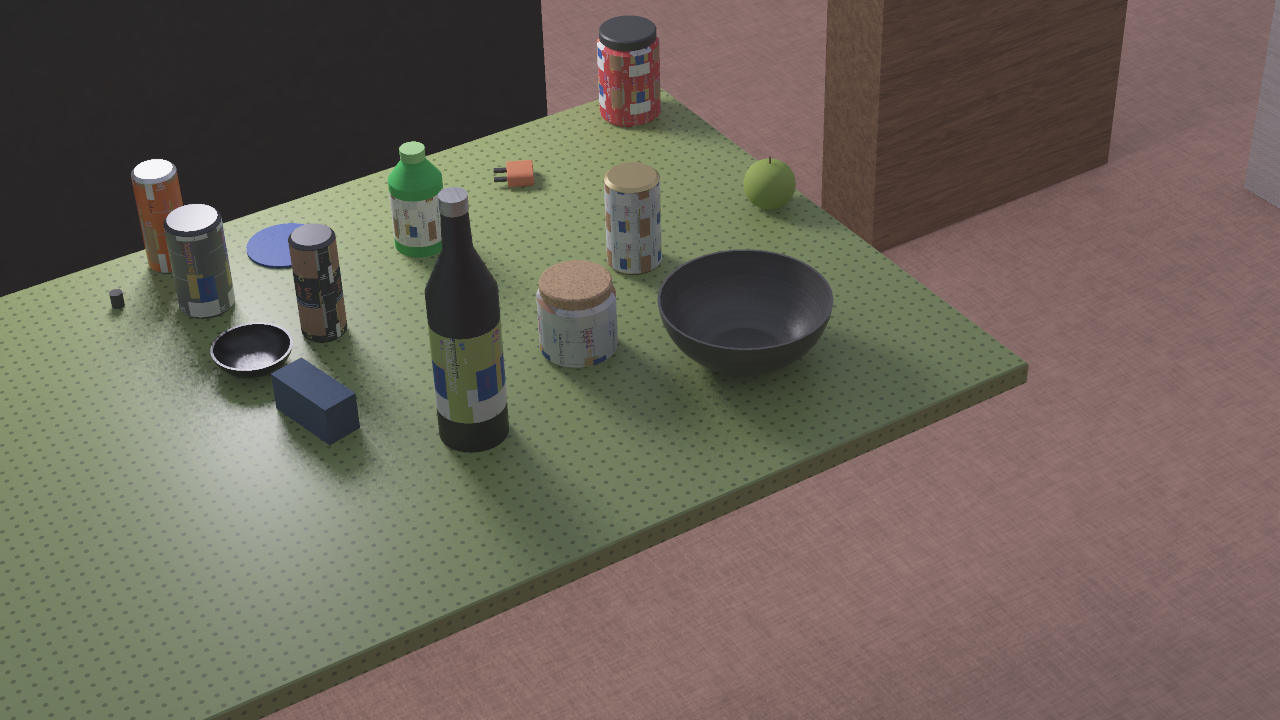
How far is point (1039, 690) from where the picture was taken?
122.61 inches

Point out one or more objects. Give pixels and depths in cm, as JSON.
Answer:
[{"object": "jar", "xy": [629, 71], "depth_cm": 275.1}, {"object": "can", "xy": [318, 282], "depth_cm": 237.9}]

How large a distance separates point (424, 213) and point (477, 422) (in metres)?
0.390

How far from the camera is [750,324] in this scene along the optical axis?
243.1cm

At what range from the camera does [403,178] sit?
2517mm

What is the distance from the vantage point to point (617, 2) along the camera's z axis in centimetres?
491.8

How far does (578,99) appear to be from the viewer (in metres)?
4.557

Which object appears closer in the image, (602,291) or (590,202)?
(602,291)

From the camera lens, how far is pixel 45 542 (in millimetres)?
2165

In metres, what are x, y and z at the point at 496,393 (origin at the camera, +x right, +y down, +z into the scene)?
(-0.152, 0.035, 2.235)

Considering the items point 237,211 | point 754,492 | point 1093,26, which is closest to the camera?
point 754,492

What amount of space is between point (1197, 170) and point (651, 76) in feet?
6.098

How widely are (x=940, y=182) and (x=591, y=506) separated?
201.4cm

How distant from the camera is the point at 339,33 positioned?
2987mm

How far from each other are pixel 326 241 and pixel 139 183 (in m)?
0.274

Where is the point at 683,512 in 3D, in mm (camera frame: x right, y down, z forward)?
(45, 157, 2179)

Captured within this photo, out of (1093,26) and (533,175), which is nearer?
(533,175)

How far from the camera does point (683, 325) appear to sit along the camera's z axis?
240.3 cm
